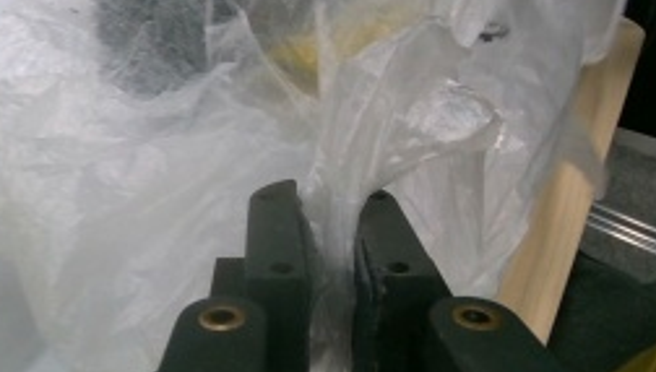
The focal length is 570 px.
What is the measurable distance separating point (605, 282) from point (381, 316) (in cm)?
31.4

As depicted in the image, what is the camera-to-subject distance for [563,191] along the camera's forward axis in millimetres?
300

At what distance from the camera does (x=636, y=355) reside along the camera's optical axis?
0.31 m

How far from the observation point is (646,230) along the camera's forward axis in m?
1.26

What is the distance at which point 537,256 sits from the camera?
0.26 meters

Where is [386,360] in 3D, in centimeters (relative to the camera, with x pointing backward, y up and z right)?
(-7.9, -2.4, 0.8)

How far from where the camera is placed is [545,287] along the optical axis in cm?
25.6

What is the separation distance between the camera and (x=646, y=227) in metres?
1.27

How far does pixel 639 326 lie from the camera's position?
0.33 meters

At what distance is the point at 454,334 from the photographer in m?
0.07

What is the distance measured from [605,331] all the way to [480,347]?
0.959 feet

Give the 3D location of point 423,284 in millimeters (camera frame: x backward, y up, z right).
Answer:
(-80, -14, 13)

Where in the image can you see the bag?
(141, 141)
